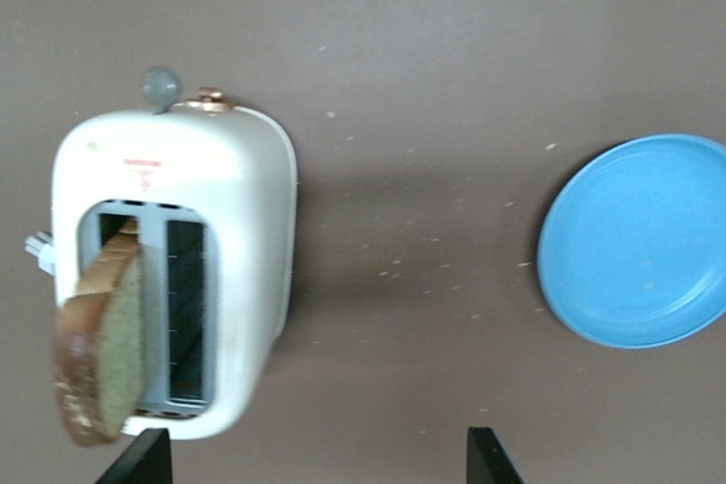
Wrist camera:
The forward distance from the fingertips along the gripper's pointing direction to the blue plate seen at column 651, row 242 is 12.0 in.
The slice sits 6.1 in from the gripper's fingertips.
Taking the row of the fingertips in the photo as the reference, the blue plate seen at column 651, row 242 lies above it.
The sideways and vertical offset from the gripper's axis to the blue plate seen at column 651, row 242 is 11.3 in right and 1.6 in up.
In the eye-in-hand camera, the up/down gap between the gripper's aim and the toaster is 3.8 in up.
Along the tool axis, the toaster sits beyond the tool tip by 5.4 in.
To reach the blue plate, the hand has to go right.
